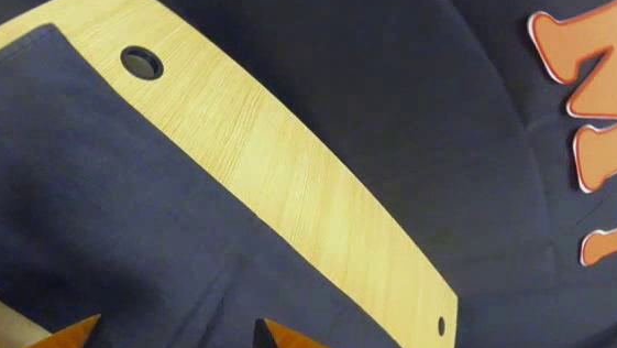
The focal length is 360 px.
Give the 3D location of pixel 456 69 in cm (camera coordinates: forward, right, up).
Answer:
(47.1, 23.1, 16.6)

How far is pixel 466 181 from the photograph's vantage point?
1.859ft

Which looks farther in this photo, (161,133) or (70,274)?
(161,133)

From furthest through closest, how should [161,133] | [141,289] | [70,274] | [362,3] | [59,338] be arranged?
[362,3]
[161,133]
[141,289]
[70,274]
[59,338]

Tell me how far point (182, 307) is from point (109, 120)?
21.0cm

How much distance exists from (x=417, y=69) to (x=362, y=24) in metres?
0.106

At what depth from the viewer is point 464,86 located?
0.484 metres

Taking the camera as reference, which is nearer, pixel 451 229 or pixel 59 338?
pixel 59 338

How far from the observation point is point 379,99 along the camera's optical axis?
53.0 centimetres

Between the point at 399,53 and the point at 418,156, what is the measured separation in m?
0.188

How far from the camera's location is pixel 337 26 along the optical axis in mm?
473

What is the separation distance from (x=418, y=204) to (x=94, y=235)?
1.828 ft

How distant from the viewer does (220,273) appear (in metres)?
0.321

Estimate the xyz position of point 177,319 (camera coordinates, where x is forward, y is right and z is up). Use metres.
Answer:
(0.264, -0.104, -0.144)

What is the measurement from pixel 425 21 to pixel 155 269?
47.2 centimetres

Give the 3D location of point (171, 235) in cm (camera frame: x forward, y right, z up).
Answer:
(29.5, -12.2, -6.4)

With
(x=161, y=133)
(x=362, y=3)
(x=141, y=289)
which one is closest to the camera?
(x=141, y=289)

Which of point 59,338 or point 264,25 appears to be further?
point 264,25

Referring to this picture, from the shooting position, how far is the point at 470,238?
678 mm

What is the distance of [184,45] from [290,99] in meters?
0.204

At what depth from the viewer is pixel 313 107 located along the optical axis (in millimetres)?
568

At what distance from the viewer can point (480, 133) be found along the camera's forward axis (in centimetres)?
51.3

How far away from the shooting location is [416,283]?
68.8 centimetres
